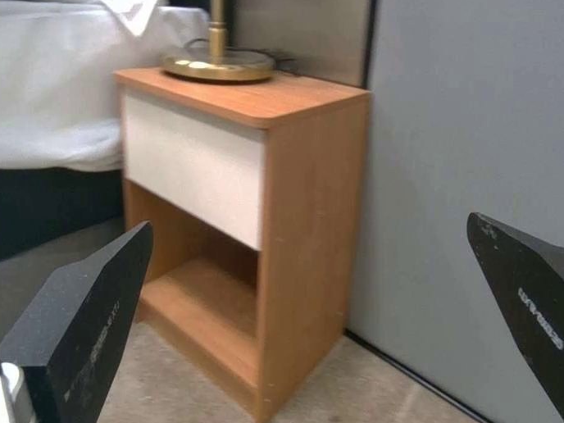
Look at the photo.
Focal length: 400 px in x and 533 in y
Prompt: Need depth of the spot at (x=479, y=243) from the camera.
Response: 125 mm

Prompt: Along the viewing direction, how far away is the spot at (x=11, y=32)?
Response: 661 mm

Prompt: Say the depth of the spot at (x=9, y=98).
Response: 675 mm

